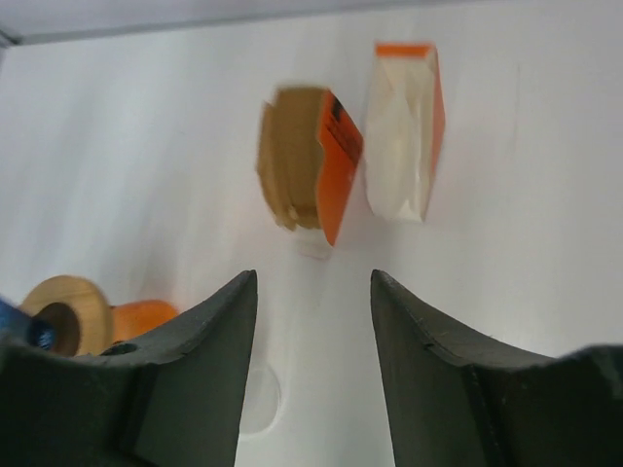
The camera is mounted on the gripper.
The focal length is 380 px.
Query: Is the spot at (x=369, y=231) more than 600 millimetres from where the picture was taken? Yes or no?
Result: No.
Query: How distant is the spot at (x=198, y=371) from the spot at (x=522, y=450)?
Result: 5.6 centimetres.
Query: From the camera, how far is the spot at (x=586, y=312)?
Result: 35.4 centimetres.
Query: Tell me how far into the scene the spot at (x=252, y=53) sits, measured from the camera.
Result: 54.1 centimetres.
